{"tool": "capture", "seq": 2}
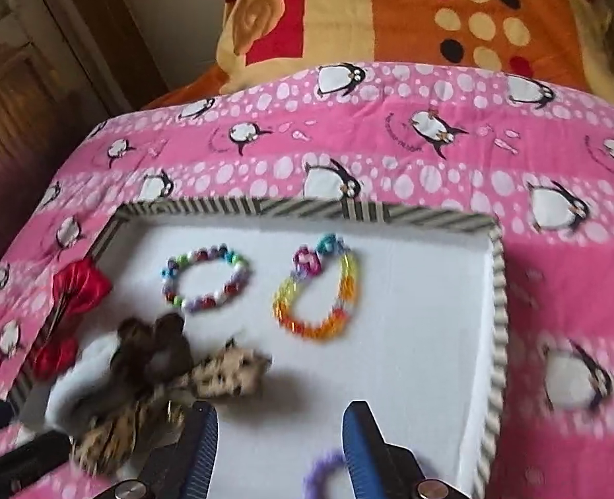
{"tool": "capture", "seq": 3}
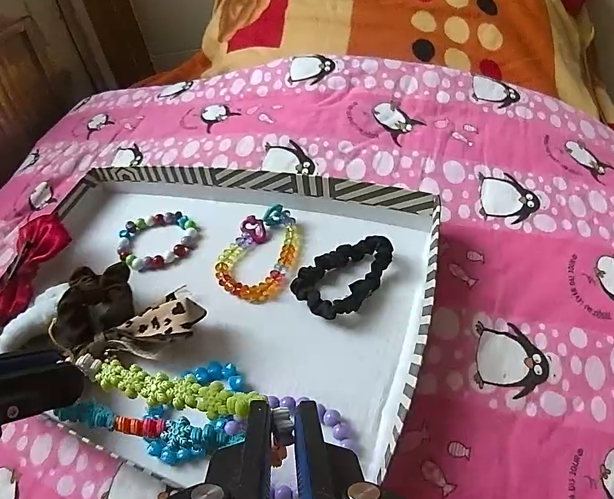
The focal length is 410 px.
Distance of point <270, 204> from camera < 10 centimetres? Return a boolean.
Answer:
false
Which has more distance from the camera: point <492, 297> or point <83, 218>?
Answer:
Point <83, 218> is farther.
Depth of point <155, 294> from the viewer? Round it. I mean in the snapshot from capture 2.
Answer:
Somewhere near 32 centimetres.
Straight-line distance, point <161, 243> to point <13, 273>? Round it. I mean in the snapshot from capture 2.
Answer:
My estimate is 21 centimetres.
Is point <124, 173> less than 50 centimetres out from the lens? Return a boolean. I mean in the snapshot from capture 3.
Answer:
true
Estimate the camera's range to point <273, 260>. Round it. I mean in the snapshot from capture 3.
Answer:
Roughly 29 centimetres.
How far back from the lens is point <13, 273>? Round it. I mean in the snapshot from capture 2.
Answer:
Close to 38 centimetres.
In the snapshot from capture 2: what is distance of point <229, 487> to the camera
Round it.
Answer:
Maybe 21 centimetres.
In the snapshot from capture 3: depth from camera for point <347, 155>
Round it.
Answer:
The depth is 35 centimetres.
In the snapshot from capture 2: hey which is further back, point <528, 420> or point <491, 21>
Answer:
Point <491, 21> lies farther out.
